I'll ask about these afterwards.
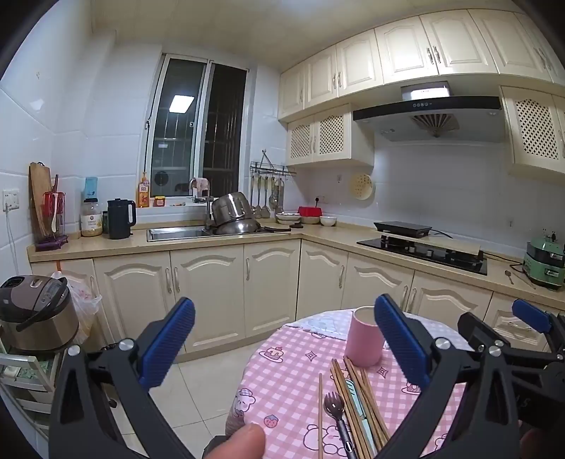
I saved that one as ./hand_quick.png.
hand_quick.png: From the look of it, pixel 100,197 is one hundred nine centimetres from the camera.
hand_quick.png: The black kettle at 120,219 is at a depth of ninety-nine centimetres.
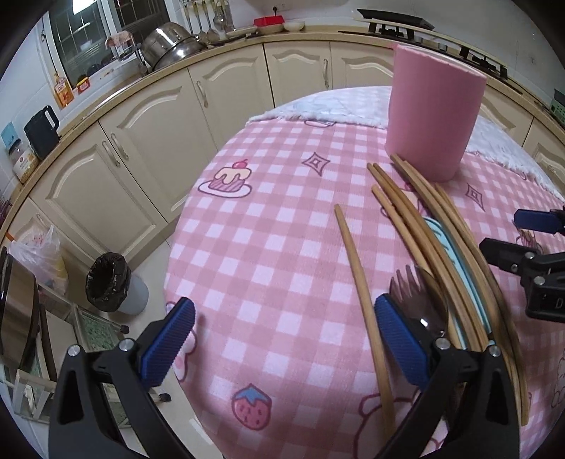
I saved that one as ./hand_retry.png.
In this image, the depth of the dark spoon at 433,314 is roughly ten centimetres.
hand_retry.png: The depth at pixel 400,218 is fourteen centimetres.
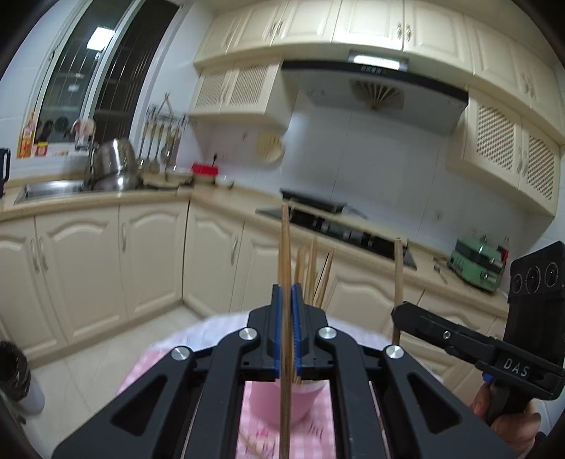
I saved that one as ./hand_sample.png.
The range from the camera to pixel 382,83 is seventy-five centimetres.
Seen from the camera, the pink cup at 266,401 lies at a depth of nineteen centimetres.
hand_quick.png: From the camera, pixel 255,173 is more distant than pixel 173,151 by thirty-six centimetres.
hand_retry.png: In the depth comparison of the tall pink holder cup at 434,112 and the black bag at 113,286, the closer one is the tall pink holder cup.
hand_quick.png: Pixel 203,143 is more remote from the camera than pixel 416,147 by thirty-three centimetres.
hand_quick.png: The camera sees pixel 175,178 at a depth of one hundred fifty-three centimetres.
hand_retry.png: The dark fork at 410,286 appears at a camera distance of eleven centimetres.
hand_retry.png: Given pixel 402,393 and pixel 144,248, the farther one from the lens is pixel 144,248.
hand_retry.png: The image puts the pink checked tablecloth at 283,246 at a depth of fourteen centimetres.
